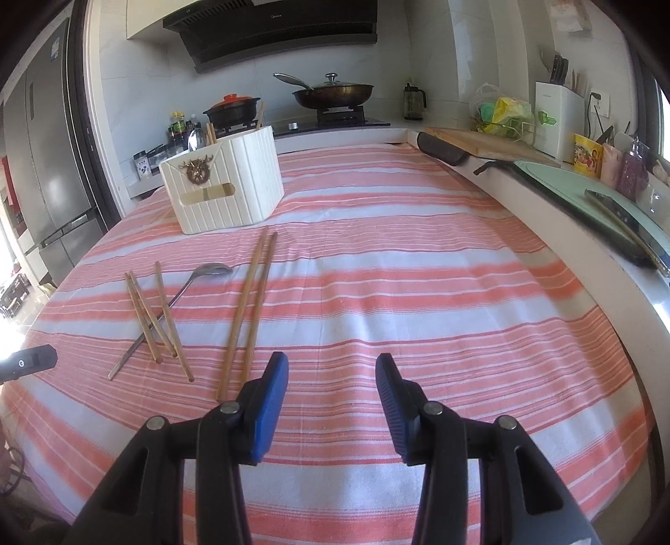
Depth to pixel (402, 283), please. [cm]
around 21.5 centimetres
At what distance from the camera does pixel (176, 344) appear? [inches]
around 7.4 inches
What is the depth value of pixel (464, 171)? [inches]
around 15.2 inches
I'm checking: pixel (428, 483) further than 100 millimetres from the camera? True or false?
false
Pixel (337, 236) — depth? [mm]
around 287 millimetres
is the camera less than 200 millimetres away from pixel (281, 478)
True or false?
true
